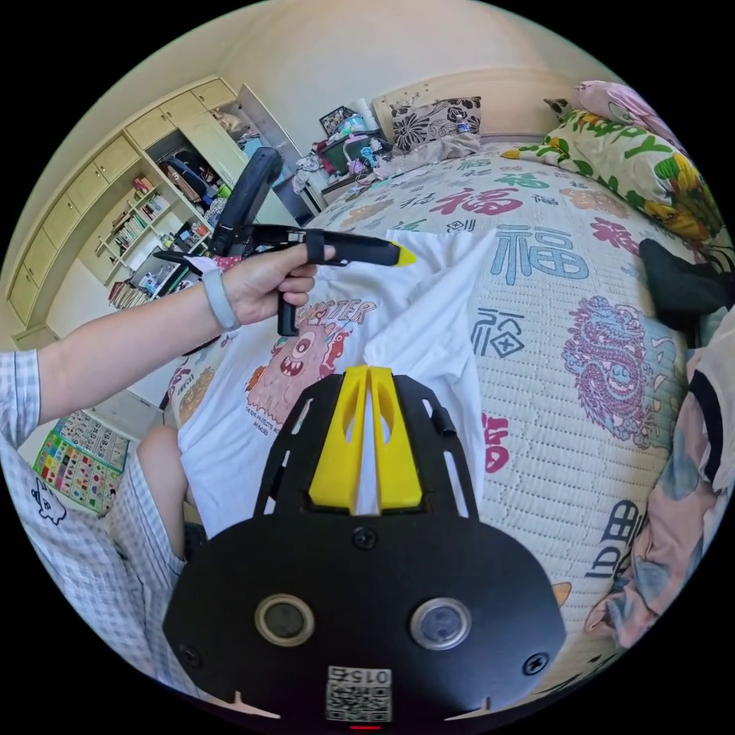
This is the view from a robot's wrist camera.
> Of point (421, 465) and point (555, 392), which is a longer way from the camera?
Point (555, 392).
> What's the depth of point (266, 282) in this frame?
Around 7.1 in.
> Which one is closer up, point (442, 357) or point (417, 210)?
Point (442, 357).
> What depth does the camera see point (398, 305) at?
Around 10.5 in.
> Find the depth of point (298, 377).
Around 11.1 in.
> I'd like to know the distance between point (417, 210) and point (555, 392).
Around 19.4 in.
